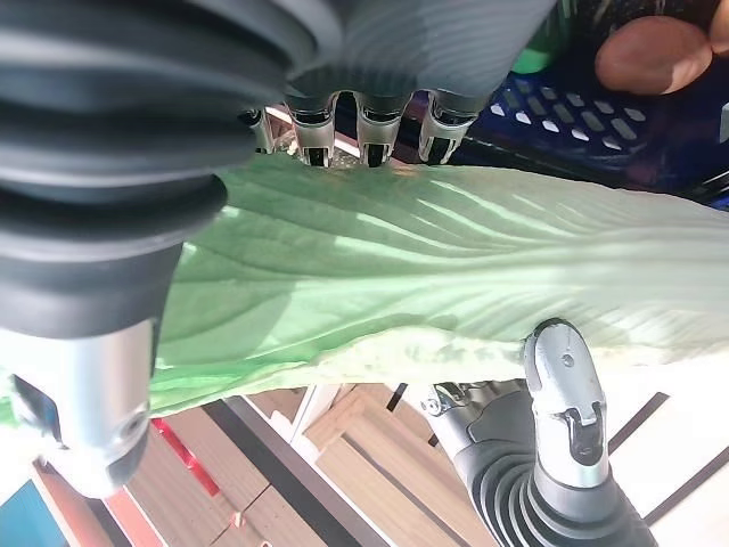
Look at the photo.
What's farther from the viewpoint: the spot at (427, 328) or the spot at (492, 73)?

Depth comparison of the spot at (427, 328) and the spot at (492, 73): the farther is the spot at (427, 328).

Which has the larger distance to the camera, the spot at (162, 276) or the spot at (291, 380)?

Out of the spot at (162, 276) and the spot at (291, 380), the one further from the camera is the spot at (291, 380).

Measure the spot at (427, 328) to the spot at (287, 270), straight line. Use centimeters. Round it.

A string stretched from the spot at (427, 328) to the spot at (287, 270) would measure 5 cm.

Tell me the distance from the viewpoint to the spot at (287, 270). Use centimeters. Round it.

The distance from the camera to the spot at (287, 270) comes out to 10 cm.

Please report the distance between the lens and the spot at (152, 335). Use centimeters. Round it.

Judging by eye, the spot at (152, 335) is 6 cm from the camera.

